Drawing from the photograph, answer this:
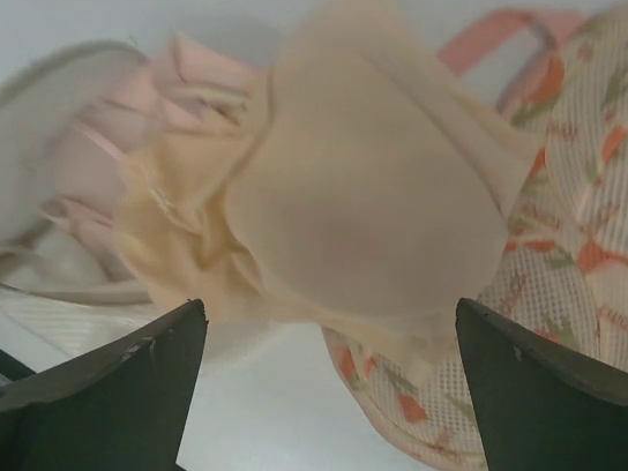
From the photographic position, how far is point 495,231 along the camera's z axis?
0.232 m

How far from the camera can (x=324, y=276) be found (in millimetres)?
226

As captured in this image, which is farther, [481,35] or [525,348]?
[481,35]

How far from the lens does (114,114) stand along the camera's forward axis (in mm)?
252

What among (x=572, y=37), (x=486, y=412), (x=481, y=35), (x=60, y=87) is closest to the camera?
(x=486, y=412)

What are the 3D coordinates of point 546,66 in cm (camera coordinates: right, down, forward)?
(12.9, -9.4, 24.7)

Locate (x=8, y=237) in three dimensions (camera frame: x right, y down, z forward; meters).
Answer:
(-0.176, 0.001, 0.266)

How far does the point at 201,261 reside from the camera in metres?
0.249

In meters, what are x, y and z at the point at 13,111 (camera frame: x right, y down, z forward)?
(-0.138, -0.057, 0.214)

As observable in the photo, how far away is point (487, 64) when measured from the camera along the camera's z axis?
270 millimetres

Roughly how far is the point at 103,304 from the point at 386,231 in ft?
0.553

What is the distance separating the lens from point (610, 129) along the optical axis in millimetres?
220

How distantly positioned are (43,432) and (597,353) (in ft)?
0.807

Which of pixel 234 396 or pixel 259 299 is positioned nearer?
pixel 259 299

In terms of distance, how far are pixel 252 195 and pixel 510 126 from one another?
13.7cm

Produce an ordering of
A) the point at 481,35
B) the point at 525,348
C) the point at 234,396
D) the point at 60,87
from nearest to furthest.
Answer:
1. the point at 525,348
2. the point at 60,87
3. the point at 481,35
4. the point at 234,396

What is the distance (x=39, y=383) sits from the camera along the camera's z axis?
0.268 ft

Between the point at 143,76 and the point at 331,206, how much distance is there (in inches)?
4.83

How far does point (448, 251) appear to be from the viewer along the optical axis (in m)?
0.232

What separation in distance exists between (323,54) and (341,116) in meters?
0.030

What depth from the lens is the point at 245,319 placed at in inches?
9.84

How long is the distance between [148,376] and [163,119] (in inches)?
7.21
